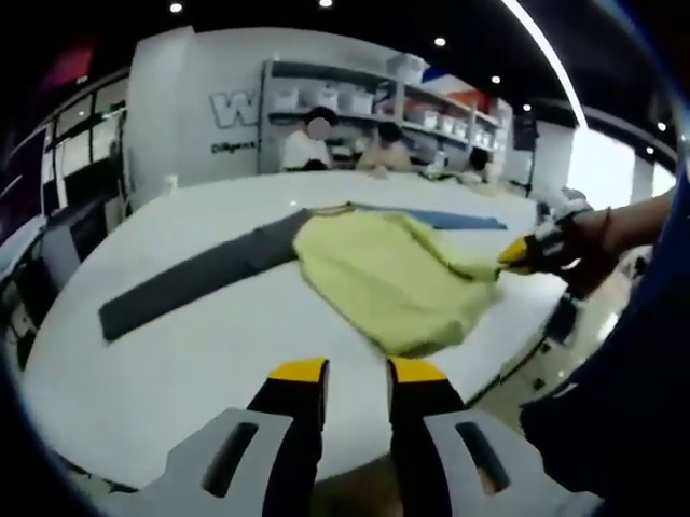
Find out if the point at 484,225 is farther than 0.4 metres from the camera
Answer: yes
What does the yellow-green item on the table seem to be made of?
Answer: It seems to be made of soft fabric.
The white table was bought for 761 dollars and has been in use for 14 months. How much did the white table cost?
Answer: 761 dollars
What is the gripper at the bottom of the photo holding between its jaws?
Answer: Nothing, its jaws are empty.
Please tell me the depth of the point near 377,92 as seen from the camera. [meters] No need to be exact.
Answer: About 2.6 metres from the camera.
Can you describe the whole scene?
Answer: A large white table fills much of the view, with yellow-green, dark grey and blue cloth laid out on it. An arm reaches in from the right with a yellow-tipped tool at the edge of the cloth. In the background, people sit near shelves holding white bins, under a dark ceiling with bright lights.
